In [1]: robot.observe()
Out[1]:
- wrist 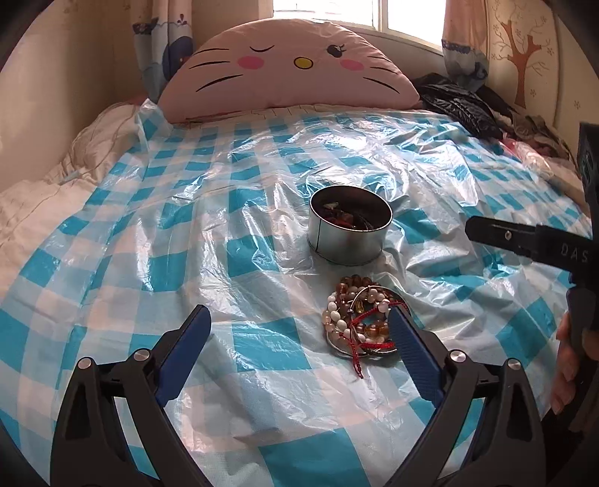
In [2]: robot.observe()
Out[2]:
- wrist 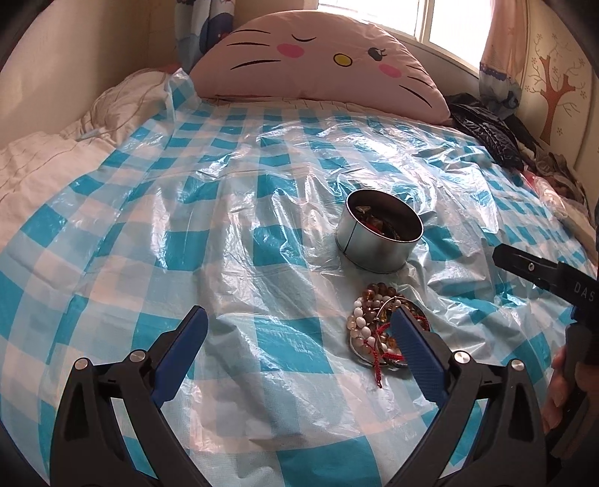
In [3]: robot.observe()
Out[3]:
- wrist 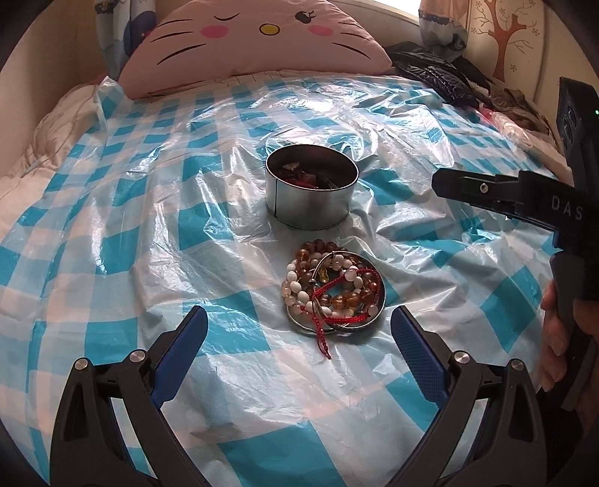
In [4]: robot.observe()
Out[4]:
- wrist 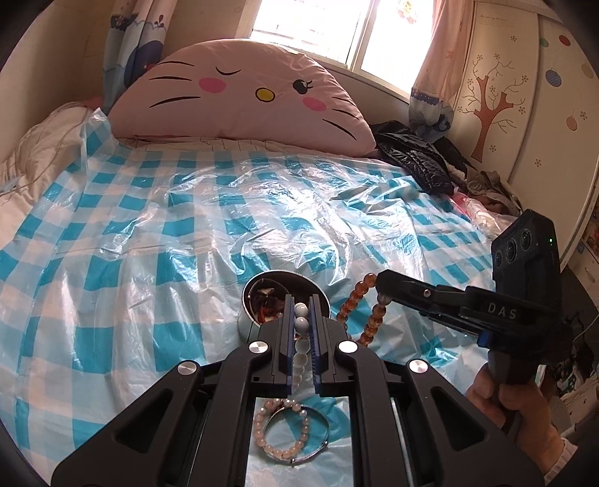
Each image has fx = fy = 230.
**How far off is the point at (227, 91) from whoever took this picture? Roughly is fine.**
0.65 m.

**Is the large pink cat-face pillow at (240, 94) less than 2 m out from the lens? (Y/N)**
Y.

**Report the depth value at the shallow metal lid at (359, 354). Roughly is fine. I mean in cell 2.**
0.17 m.

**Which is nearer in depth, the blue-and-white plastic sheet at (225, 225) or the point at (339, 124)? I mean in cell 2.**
The blue-and-white plastic sheet at (225, 225).

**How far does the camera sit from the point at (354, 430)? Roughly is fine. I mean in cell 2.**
0.10 m.

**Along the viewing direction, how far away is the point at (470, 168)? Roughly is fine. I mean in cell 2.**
0.47 m.

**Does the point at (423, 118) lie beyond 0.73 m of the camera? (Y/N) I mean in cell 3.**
N.

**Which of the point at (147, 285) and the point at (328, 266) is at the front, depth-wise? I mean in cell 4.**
The point at (147, 285).

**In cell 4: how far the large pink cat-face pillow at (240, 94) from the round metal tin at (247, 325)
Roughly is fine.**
0.77 m.

